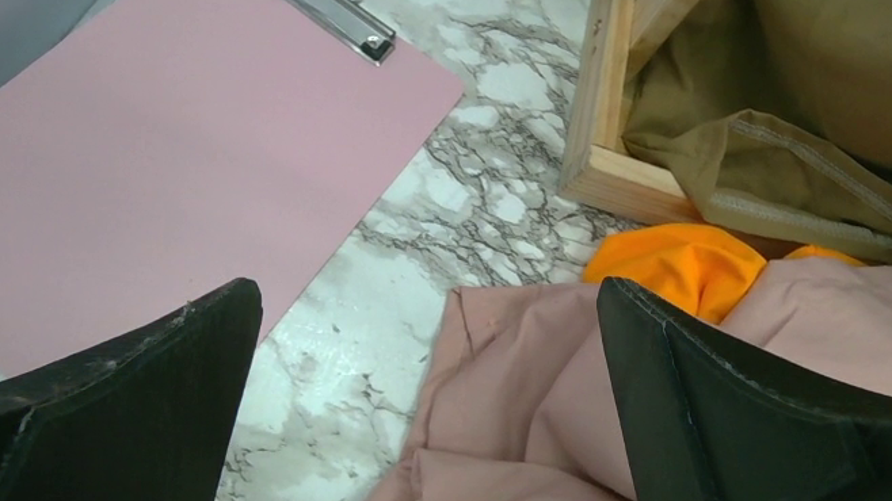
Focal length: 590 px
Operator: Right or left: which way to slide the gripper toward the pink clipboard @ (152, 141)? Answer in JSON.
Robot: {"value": "left"}
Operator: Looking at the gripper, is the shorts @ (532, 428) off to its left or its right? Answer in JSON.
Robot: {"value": "right"}
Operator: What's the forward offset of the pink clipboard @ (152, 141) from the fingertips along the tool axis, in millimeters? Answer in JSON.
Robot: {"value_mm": 185}
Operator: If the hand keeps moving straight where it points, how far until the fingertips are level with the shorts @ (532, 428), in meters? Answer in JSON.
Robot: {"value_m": 0.035}
